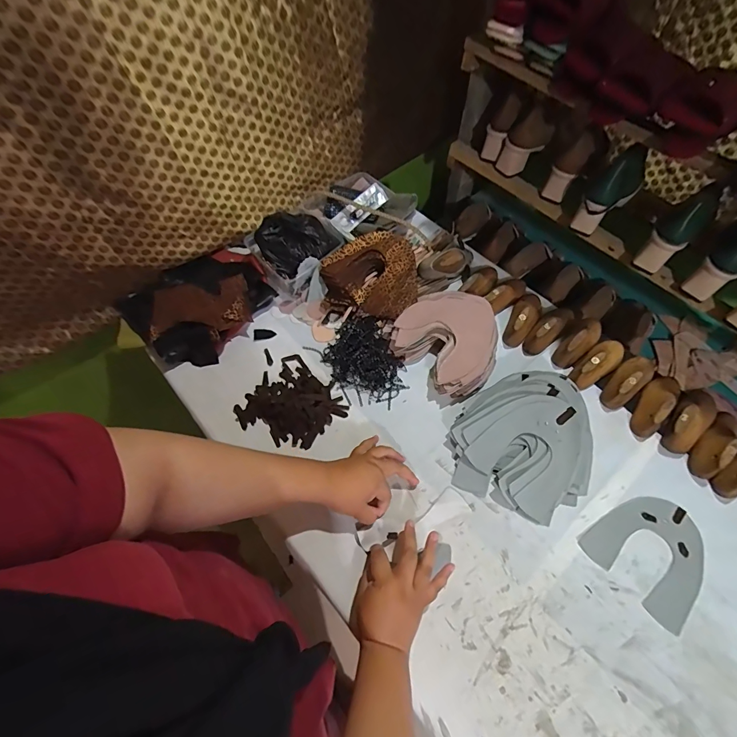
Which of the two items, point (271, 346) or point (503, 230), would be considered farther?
point (503, 230)

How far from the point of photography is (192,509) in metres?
0.41

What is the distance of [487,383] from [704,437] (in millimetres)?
361

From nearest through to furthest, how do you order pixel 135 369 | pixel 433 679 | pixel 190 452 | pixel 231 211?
pixel 190 452 → pixel 433 679 → pixel 231 211 → pixel 135 369

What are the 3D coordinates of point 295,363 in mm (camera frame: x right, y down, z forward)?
(-139, -9, 730)

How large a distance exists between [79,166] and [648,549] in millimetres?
1055

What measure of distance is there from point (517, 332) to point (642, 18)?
2.319ft

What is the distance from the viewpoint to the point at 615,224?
0.78 meters

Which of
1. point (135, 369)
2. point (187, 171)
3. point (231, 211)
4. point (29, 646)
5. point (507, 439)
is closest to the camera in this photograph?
point (29, 646)

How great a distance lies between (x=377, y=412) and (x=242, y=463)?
0.29 meters

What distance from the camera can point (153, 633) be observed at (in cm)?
22.8

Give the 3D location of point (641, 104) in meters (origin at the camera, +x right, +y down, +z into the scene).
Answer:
(0.405, -0.391, 0.567)

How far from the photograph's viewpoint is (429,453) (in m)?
0.65

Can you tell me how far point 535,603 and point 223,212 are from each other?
2.941 ft

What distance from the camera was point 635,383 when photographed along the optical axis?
2.136 ft

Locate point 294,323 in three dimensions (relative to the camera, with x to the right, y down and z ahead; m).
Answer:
(-0.151, -0.092, 0.778)

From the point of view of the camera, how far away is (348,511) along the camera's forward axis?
54.8 centimetres

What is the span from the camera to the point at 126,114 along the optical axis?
23.05 inches

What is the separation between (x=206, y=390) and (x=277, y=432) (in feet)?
0.53

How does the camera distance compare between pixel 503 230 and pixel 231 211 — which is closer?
pixel 231 211

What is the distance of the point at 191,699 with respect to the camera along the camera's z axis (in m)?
0.21

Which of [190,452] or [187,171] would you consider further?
[187,171]

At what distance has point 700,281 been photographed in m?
0.67
